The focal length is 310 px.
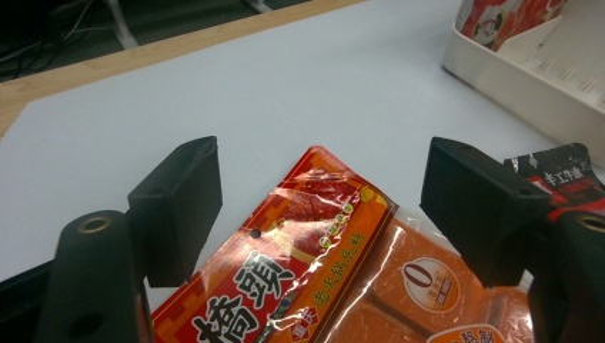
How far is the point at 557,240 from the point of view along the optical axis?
0.07 meters

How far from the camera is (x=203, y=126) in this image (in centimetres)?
29.4

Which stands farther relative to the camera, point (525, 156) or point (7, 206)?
point (525, 156)

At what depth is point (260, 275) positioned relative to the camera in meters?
0.20

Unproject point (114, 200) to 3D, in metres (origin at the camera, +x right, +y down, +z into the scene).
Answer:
(-0.144, 0.022, 0.237)

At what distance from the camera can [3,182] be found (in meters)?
0.24

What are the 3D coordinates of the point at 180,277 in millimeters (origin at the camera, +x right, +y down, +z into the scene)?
(-31, 27, 78)

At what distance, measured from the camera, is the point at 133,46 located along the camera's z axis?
1.46 metres

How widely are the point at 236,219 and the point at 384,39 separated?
33.5cm

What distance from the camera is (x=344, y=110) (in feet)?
1.07

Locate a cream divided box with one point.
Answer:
[521,67]

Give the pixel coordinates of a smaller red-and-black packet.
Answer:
(564,175)

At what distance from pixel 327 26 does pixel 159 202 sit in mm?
430

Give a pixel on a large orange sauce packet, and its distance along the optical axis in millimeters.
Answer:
(314,272), 205 millimeters

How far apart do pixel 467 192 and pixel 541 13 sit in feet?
1.30

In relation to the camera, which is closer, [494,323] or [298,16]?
[494,323]

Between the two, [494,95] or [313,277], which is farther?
[494,95]

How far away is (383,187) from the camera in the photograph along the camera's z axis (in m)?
0.27

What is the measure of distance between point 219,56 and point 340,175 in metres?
0.22

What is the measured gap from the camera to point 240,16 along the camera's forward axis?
5.823ft
